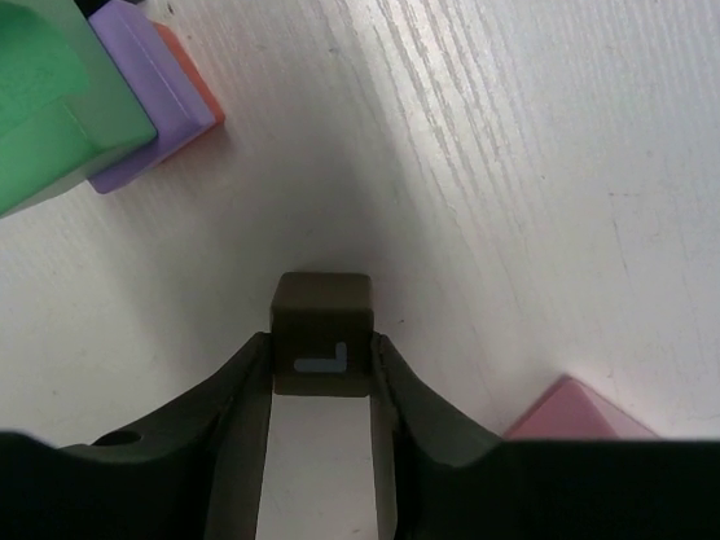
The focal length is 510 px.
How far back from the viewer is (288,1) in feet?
0.462

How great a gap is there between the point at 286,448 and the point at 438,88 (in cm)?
13.7

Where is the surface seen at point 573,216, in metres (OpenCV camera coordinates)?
(0.067, -0.017, 0.163)

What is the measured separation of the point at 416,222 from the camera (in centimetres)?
16.2

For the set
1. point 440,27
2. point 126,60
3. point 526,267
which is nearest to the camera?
point 126,60

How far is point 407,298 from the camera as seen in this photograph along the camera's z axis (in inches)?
6.73

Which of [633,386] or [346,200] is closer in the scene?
[346,200]

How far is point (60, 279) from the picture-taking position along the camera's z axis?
166 mm

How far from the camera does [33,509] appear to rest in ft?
0.129

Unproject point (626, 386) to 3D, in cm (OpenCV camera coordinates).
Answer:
(9.7, 4.2, 18.4)

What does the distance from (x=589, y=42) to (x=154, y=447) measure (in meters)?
0.150

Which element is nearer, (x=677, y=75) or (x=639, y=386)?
(x=677, y=75)

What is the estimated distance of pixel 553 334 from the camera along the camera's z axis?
0.579 feet

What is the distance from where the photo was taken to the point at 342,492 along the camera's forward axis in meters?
0.198

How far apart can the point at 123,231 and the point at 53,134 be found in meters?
0.086

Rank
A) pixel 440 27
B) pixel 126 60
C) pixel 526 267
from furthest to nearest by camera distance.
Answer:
pixel 526 267 → pixel 440 27 → pixel 126 60

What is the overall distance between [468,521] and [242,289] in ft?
0.425

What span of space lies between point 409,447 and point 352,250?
98 mm

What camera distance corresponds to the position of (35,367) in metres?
0.176

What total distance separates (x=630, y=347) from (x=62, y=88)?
0.183m

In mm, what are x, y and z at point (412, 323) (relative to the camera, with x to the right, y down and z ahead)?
(18, 18, 174)

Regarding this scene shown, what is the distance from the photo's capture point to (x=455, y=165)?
0.157 metres

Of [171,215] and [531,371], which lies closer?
[171,215]
